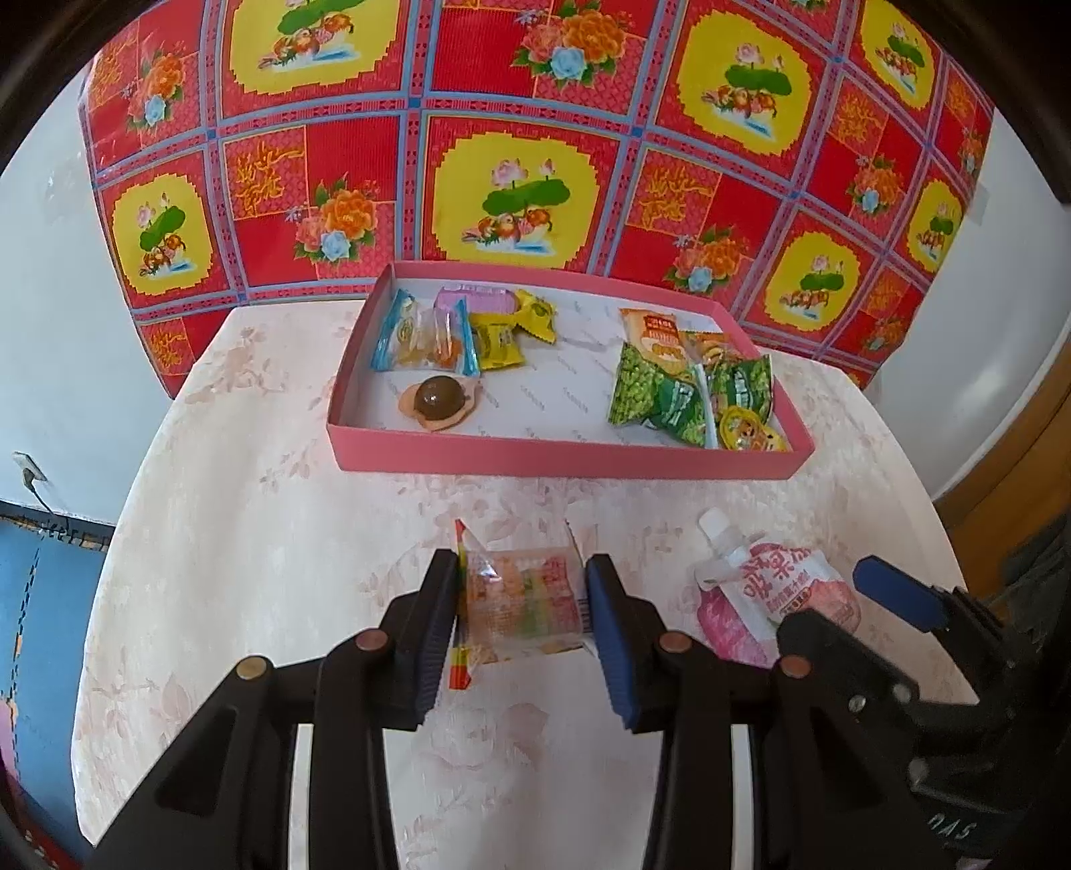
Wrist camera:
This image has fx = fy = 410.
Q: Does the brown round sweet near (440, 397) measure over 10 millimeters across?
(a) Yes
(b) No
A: a
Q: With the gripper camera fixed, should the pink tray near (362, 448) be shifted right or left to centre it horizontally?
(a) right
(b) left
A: a
